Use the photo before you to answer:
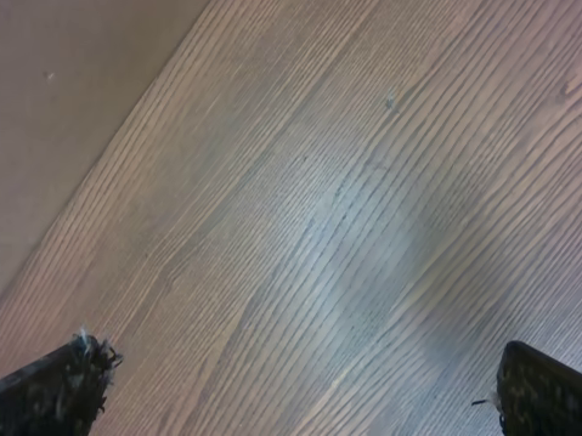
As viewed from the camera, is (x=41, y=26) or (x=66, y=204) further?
(x=66, y=204)

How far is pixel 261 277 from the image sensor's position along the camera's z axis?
0.425m

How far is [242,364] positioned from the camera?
16.67 inches

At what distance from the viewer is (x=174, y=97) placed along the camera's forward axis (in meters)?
0.468

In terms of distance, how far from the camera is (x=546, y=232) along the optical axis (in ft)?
1.177

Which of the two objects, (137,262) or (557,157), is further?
(137,262)

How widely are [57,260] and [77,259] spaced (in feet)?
0.092

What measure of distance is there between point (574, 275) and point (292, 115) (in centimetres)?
31.8

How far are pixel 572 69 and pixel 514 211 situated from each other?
14.8 cm

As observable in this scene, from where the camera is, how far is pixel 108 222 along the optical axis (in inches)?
18.79

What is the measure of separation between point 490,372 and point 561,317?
0.083m

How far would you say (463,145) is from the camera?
0.383 metres

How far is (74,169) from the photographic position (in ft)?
1.551

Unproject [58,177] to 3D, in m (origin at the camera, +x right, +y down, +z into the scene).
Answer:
(-0.267, -0.046, 0.464)

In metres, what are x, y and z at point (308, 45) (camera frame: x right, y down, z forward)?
(0.019, -0.190, 0.432)

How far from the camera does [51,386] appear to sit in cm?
7.8

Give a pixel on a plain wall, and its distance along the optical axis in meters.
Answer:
[22, 108], 0.380 meters
